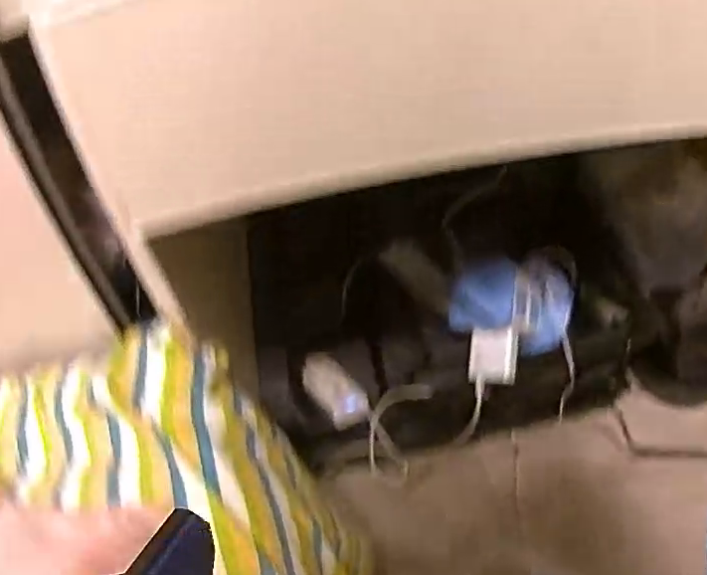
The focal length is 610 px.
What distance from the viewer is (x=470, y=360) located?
748mm

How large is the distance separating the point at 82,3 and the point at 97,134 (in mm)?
86

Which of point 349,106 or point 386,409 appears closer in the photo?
point 349,106

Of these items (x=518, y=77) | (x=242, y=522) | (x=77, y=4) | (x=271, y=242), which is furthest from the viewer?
(x=271, y=242)

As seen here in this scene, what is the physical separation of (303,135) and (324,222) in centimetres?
66.7

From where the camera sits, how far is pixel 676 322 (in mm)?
732

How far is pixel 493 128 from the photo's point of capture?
40.0 cm

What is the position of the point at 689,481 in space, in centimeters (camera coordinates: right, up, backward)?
(51.0, -29.6, -80.1)

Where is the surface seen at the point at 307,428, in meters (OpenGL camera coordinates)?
(-0.062, -0.182, -0.785)

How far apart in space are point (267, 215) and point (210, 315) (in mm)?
484

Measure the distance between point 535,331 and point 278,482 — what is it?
41.8 centimetres

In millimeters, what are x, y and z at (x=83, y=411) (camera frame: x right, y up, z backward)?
(-246, -104, -503)

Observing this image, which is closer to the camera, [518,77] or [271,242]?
[518,77]

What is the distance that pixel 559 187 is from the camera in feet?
3.303

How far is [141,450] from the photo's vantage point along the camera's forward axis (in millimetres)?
465

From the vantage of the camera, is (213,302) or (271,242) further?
(271,242)

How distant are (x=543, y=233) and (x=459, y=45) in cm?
65.2

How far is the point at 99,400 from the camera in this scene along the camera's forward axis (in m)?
0.496

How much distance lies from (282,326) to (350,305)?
0.106 metres

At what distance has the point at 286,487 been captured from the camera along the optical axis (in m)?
0.516

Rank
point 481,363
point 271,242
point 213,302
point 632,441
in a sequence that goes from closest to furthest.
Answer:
point 213,302, point 481,363, point 632,441, point 271,242

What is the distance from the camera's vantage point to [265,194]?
41.2 centimetres

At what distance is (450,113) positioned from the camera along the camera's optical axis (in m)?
0.388
